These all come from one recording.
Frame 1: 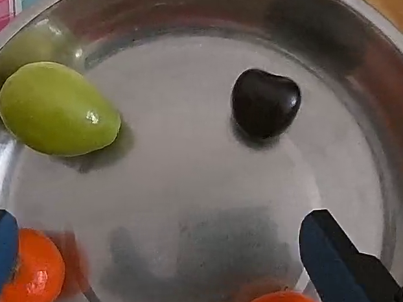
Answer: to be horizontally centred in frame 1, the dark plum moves left.
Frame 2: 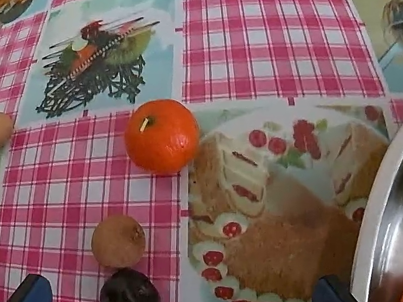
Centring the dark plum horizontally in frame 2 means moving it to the right.
